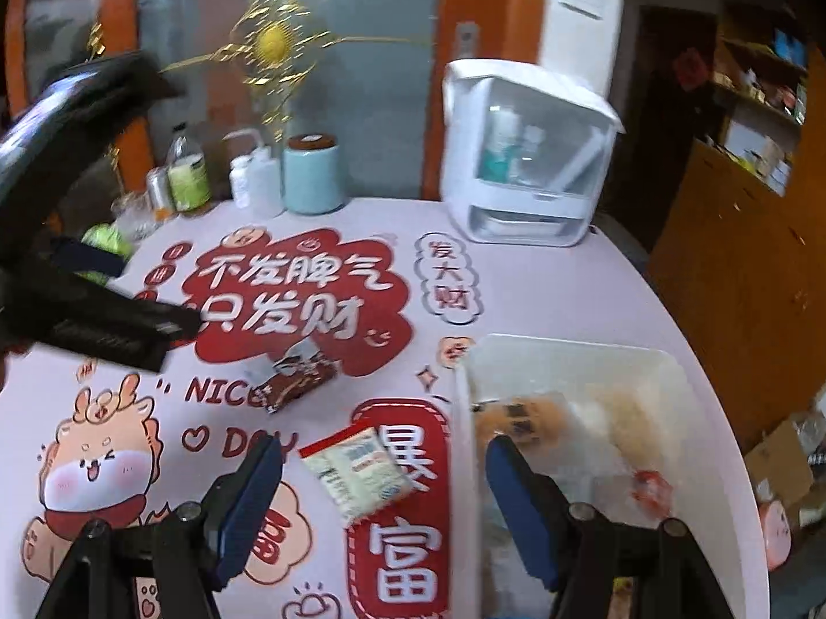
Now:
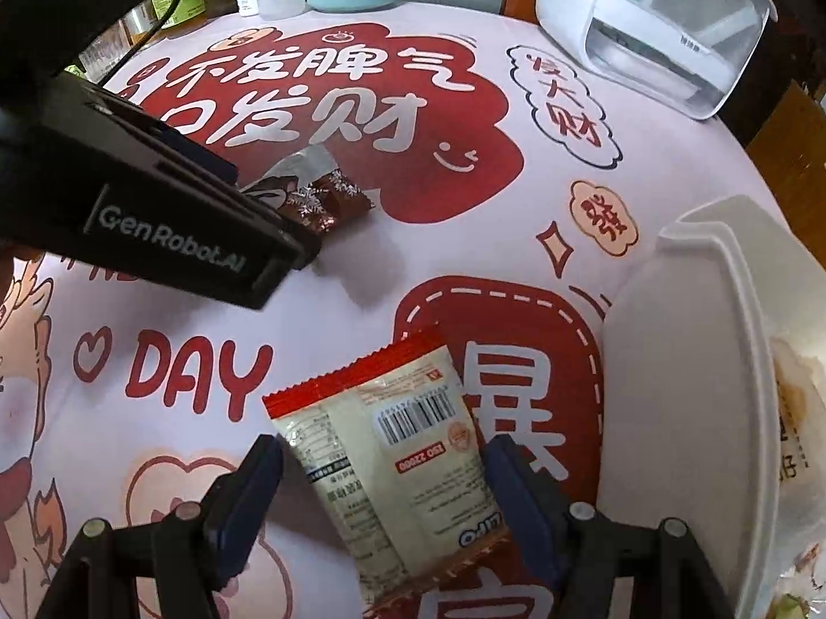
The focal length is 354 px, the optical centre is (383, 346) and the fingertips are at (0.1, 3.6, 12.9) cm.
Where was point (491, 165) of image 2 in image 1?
[395, 339]
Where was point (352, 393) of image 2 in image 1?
[334, 446]
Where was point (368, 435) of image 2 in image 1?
[342, 459]
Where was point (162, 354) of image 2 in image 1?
[242, 437]
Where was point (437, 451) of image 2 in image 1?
[370, 462]
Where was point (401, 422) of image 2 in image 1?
[354, 453]
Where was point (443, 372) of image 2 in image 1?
[371, 436]
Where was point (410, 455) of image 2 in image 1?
[359, 464]
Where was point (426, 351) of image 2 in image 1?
[363, 429]
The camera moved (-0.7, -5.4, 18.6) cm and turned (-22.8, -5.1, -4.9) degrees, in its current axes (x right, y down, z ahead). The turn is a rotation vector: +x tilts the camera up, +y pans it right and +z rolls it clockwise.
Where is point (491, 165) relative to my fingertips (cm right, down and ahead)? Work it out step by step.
In image 1: (395, 339)
Lens distortion: too large to triangulate
Estimated depth: about 17.7 cm
Right of the camera: about 6.2 cm
Down from the camera: about -10.4 cm
Offset = (right, down, depth) - fingertips = (6.2, -10.4, 17.7) - (0.1, 3.6, 12.9) = (6.1, -14.0, 4.8) cm
Would the fingertips close on that exact spot? no
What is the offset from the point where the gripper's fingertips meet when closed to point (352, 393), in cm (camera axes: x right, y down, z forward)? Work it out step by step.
In image 1: (334, 446)
Lens distortion: too large to triangulate
Estimated depth: about 12.1 cm
Right of the camera = (x - centre x) * depth / focal length = (352 - 383) * 12.1 / 354 = -1.1 cm
Down from the camera = (y - centre y) * depth / focal length = (393 - 346) * 12.1 / 354 = 1.6 cm
Offset = (right, down, depth) - fingertips = (-1.1, 1.6, 12.1) - (0.1, 3.6, 12.9) = (-1.2, -2.0, -0.8) cm
Would the fingertips close on that exact spot? no
